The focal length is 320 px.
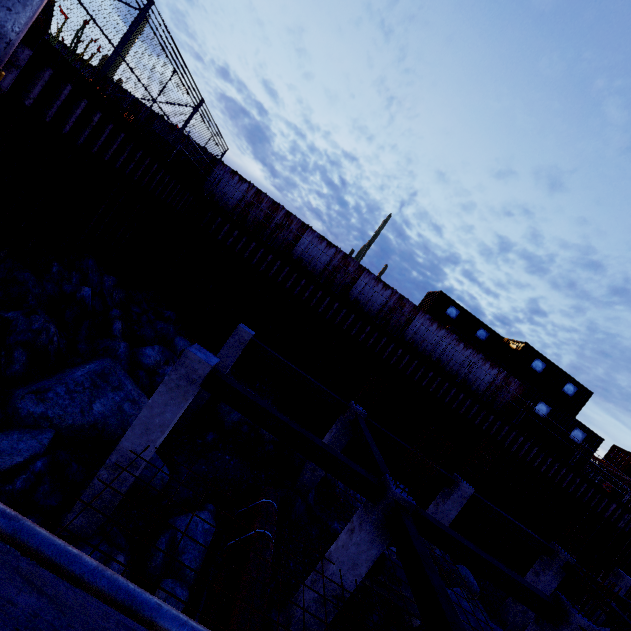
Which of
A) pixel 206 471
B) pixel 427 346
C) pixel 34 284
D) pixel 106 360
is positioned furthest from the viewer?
pixel 427 346

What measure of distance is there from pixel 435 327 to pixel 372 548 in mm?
14084

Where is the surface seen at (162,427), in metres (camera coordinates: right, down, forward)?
(-2.97, 2.16, 6.22)

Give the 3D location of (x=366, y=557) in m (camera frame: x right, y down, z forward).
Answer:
(1.05, 4.96, 6.55)

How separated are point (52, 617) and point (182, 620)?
34 centimetres

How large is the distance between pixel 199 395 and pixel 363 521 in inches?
275

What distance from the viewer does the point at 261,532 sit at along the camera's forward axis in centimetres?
848

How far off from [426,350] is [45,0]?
1952 centimetres

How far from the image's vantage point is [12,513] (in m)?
0.89

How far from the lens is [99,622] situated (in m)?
0.79

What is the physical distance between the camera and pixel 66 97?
6.98 metres

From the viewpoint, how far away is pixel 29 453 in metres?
6.50

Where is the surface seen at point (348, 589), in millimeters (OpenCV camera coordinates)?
(685, 5641, 6582)

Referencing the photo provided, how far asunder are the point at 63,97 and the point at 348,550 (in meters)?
11.1

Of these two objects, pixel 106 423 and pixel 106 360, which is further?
pixel 106 360

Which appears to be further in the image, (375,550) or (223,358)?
(223,358)

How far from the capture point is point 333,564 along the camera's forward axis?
663cm

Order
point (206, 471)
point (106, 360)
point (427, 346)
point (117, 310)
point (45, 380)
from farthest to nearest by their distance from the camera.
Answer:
point (427, 346)
point (117, 310)
point (206, 471)
point (106, 360)
point (45, 380)

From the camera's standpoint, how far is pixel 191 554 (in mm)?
7566

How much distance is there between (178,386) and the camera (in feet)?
20.3

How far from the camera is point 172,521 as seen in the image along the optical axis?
807cm

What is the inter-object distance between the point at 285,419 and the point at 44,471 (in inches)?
203

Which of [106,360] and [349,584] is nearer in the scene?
[349,584]
